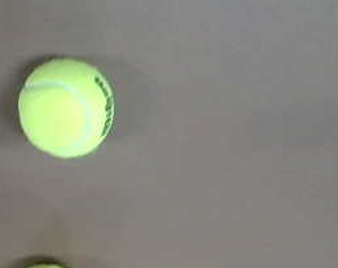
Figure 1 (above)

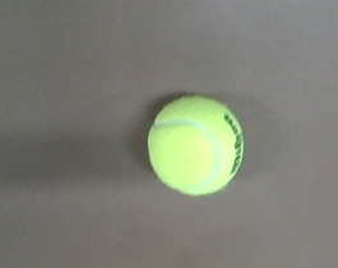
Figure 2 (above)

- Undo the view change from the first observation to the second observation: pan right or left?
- Right
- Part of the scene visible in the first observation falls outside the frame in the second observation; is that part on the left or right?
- Right
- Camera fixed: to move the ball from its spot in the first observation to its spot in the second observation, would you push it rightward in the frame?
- Yes
